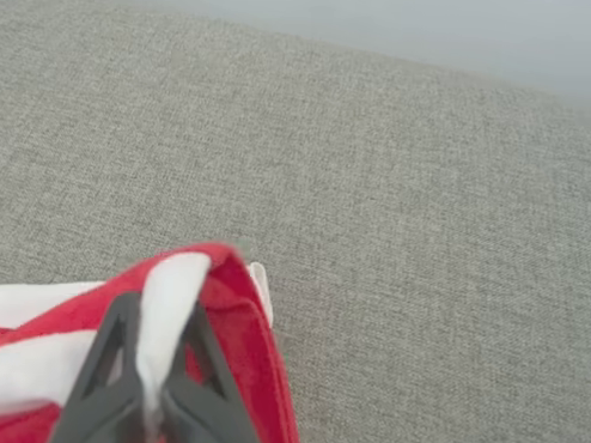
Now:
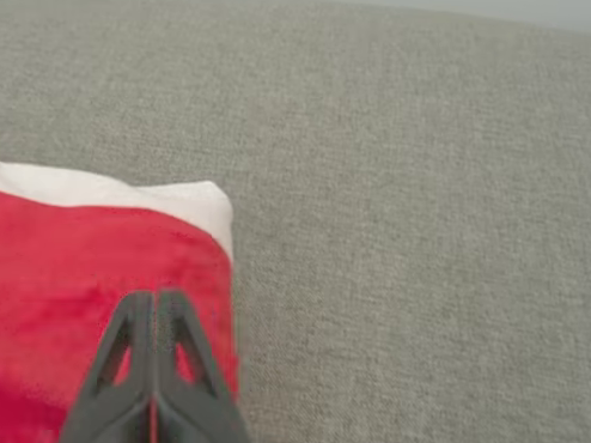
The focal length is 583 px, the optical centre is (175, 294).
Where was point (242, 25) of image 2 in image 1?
[194, 84]
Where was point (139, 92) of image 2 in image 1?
[46, 182]
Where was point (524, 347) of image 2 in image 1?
out of view
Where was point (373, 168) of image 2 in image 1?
[330, 333]
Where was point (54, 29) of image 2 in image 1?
out of view
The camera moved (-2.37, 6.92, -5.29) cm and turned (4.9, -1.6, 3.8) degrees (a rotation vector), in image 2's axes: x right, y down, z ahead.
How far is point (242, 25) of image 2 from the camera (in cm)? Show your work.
Same point in image 1: (194, 84)
Lens distortion: small
Corrected for the turn = (194, 84) rotated by (-4.9, 1.6, -3.8) degrees = (198, 137)
Parallax in y = 137 - 25 = 112 px
Pixels from centre = 137 - 294 = -157 px
Depth = (focal length * move down - pixels from centre * move ahead) / parallax = (583 * 6.92 - (-157) * (-5.29)) / 112 = (4034.36 - 830.53) / 112 = 3203.83 / 112 = 28.6 cm
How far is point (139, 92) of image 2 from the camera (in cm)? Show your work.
Same point in image 1: (46, 182)
Lens distortion: small
Corrected for the turn = (46, 182) rotated by (-4.9, 1.6, -3.8) degrees = (59, 242)
Parallax in y = 242 - 92 = 150 px
Pixels from centre = 242 - 294 = -52 px
Depth = (focal length * move down - pixels from centre * move ahead) / parallax = (583 * 6.92 - (-52) * (-5.29)) / 150 = (4034.36 - 275.08) / 150 = 3759.28 / 150 = 25.1 cm
